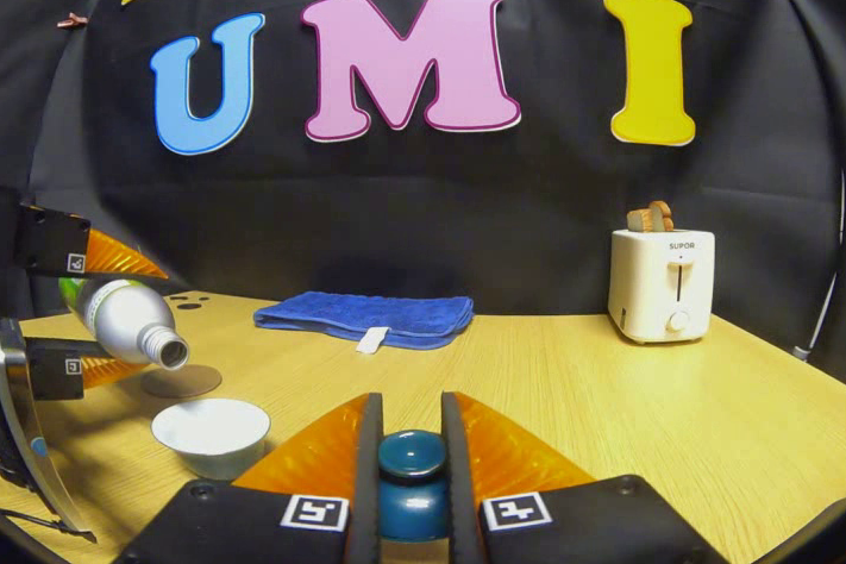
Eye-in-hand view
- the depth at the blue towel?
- about 548 mm
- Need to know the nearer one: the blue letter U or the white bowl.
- the white bowl
